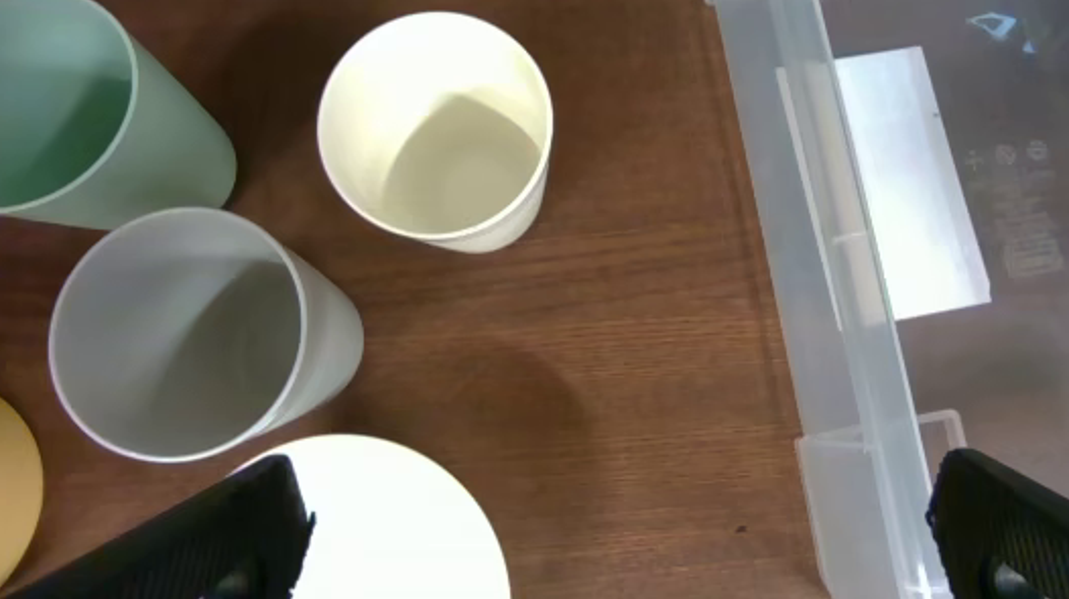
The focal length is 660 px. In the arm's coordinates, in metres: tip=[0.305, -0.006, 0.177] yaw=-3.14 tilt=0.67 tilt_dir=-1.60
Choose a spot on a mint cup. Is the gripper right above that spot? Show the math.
Mint cup: pixel (66, 151)
Where the gripper would land: (611, 428)
Gap right in the picture ≈ -0.224 m
Gap up in the picture ≈ 0.107 m
Picture right, in the arm's axes = (cos(yaw), sin(yaw)) = (cos(-3.14), sin(-3.14)) = (-1.000, -0.002)
Picture up, in the arm's axes = (-sin(yaw), cos(yaw)) = (0.002, -1.000)
Move = gap right × picture right + gap up × picture up = -0.224 × (-1.000, -0.002) + 0.107 × (0.002, -1.000) = (0.224, -0.107) m
Goal = tip + move = (0.305, -0.006) + (0.224, -0.107) = (0.529, -0.113) m
Distance to move = √(0.224² + (-0.107)²) = 0.248 m
Lined up (within 0.02 m)? 0.248 ≥ 0.02, so no
